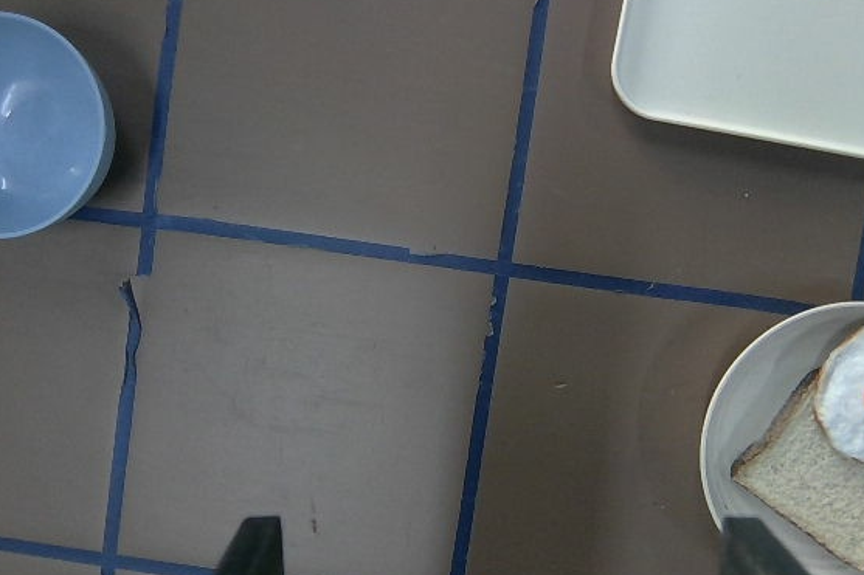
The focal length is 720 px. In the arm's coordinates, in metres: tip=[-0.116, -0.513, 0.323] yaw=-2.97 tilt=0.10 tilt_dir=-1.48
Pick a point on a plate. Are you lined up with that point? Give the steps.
Plate: pixel (765, 374)
Where the gripper would land: (459, 356)
Error right in the image: about 0.203 m
Error up in the image: about -0.015 m
Image right, in the arm's axes = (cos(yaw), sin(yaw)) = (cos(-2.97), sin(-2.97)) = (-0.985, -0.171)
Image up, in the arm's axes = (-sin(yaw), cos(yaw)) = (0.171, -0.985)
Move = error right * image right + error up * image up = 0.203 * (-0.985, -0.171) + (-0.015) * (0.171, -0.985) = (-0.203, -0.020) m
Target = tip + move = (-0.116, -0.513) + (-0.203, -0.020) = (-0.319, -0.533) m
Length of the move = sqrt((-0.203)^2 + (-0.020)^2) = 0.204 m
Lined up (within 0.02 m)? 0.204 >= 0.02, so no
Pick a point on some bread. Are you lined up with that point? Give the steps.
Bread: pixel (847, 502)
Where the gripper would land: (459, 356)
Error right in the image: about 0.255 m
Error up in the image: about -0.101 m
Image right, in the arm's axes = (cos(yaw), sin(yaw)) = (cos(-2.97), sin(-2.97)) = (-0.985, -0.171)
Image up, in the arm's axes = (-sin(yaw), cos(yaw)) = (0.171, -0.985)
Move = error right * image right + error up * image up = 0.255 * (-0.985, -0.171) + (-0.101) * (0.171, -0.985) = (-0.268, 0.056) m
Target = tip + move = (-0.116, -0.513) + (-0.268, 0.056) = (-0.384, -0.457) m
Length of the move = sqrt((-0.268)^2 + 0.056^2) = 0.274 m
Lined up (within 0.02 m)? 0.274 >= 0.02, so no
